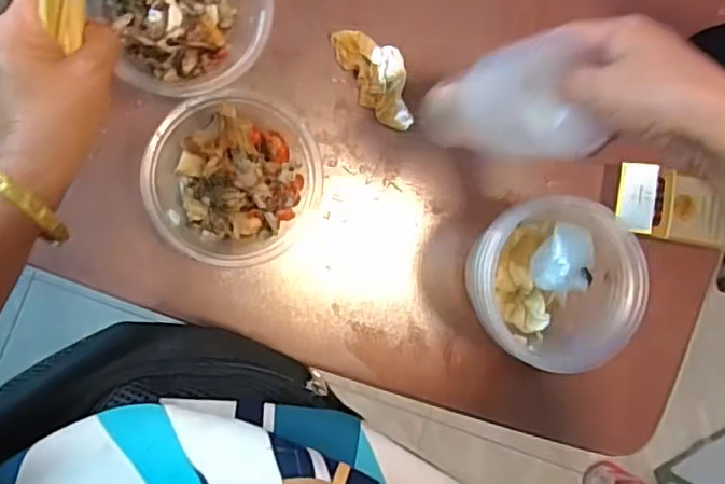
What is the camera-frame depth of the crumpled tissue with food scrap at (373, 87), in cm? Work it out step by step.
Edges: (350, 29), (404, 132)
Real size across the line of sight ~ 9.0 cm
Size in pixels = sqrt((404 - 350)**2 + (132 - 29)**2) = 116 px
Focal length ~ 640 px
Distance = focal length * real size / size in pixels = 640 * 9.0 / 116 = 49.7 cm
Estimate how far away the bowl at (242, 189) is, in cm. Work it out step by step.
Edges: (139, 179), (323, 179)
Real size across the line of sight ~ 13.3 cm
Size in pixels = 323 - 139 = 184 px
Distance = focal length * real size / size in pixels = 640 * 13.3 / 184 = 46.3 cm
